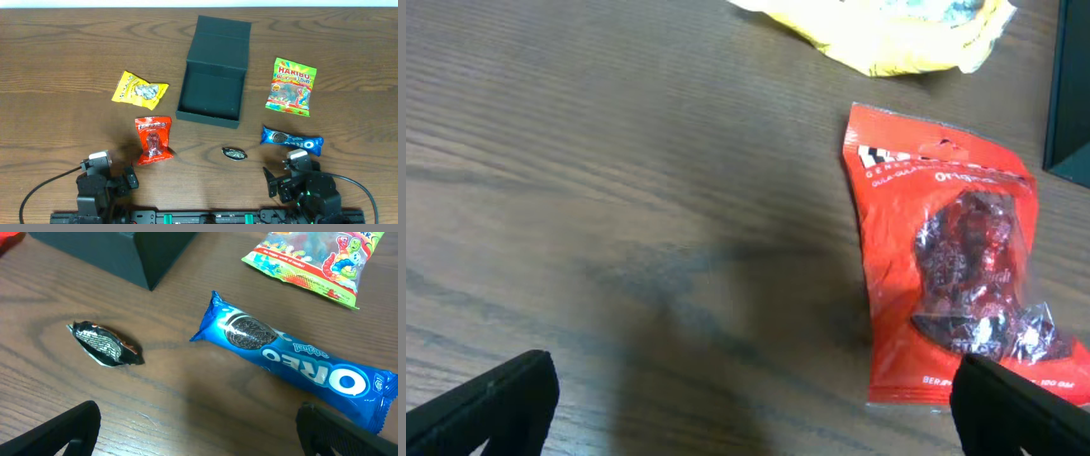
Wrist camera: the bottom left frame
L/R of the small dark wrapper at 105,344 w.r.t. gripper: left
the Haribo bag at 317,260 left or right of hand: right
the blue Oreo pack at 286,353 left-right offset from the jaws: right 3.0 inches
forward reach from the jaw tips to the small dark wrapper at 105,344: 4.2 inches
the blue Oreo pack at 286,353 forward separation from the gripper tips along the tool axis: 3.2 inches
end effector approach offset of the Haribo bag at 317,260: 7.3 inches
